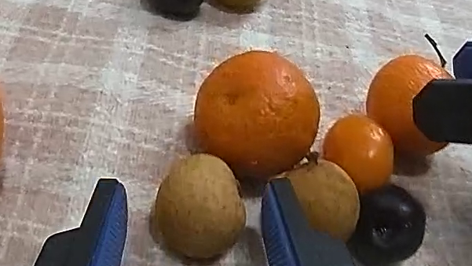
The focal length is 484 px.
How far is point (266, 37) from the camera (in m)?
0.202
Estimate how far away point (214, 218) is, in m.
0.123
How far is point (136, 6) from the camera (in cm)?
19.9
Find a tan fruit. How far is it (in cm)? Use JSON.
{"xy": [200, 207], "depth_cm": 12.3}
